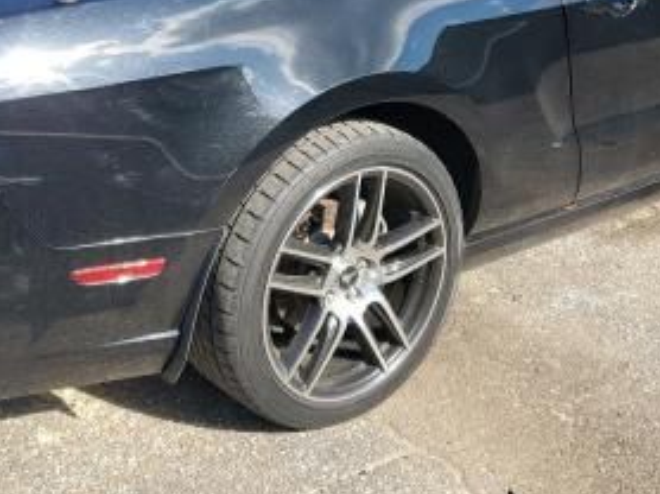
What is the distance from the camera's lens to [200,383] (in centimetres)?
322

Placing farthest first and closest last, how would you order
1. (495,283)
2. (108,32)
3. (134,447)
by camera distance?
(495,283) → (134,447) → (108,32)

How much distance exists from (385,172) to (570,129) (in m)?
0.66

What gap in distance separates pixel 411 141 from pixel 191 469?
2.96 feet

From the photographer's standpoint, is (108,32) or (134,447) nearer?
(108,32)

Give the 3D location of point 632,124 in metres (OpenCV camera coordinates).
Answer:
(0.85, -0.34, 3.50)

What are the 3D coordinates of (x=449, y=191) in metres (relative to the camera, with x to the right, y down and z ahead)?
(0.29, -0.14, 3.07)

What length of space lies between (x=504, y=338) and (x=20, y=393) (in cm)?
138

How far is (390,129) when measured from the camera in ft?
9.60

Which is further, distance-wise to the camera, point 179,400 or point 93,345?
point 179,400

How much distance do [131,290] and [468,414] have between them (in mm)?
946

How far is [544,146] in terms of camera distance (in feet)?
10.7

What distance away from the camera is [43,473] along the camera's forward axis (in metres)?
2.84

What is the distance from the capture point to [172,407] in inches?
123

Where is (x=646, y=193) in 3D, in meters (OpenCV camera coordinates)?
(0.94, -0.16, 3.75)

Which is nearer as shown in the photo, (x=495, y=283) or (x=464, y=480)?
(x=464, y=480)

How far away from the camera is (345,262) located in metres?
2.96

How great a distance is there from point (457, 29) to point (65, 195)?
1044 millimetres

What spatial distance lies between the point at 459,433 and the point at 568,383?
0.38m

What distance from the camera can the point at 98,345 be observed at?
105 inches

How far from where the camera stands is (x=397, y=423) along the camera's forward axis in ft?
10.1

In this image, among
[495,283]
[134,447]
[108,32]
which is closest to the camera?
[108,32]

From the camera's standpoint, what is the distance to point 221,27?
2597 millimetres
